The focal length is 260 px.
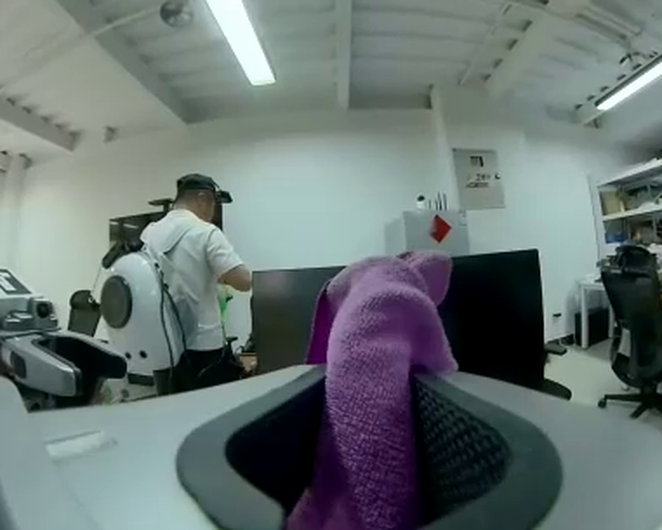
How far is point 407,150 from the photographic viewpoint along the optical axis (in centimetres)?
210.9

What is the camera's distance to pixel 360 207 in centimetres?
212.7

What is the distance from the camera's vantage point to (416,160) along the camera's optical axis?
2.104m

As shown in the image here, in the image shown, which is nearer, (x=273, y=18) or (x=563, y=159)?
(x=273, y=18)

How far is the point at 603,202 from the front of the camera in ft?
5.879

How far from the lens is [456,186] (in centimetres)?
189.7

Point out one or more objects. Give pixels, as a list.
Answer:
- cloth (370, 445)
- person (197, 282)

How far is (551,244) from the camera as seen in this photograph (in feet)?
6.365

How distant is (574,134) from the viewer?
6.307 feet

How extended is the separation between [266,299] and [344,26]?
1.663 m

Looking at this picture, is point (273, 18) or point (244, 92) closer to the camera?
point (273, 18)

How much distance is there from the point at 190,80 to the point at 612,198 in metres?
4.200

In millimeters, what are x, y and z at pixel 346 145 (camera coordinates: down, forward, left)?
(-1041, 2139, -114)

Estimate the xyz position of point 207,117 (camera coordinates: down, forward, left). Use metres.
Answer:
(-1.365, 2.223, 1.220)

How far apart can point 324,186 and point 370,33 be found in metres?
1.238

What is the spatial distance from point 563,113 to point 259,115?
10.751 ft

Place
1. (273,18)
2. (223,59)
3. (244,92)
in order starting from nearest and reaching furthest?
1. (273,18)
2. (223,59)
3. (244,92)

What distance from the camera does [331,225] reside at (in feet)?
7.022
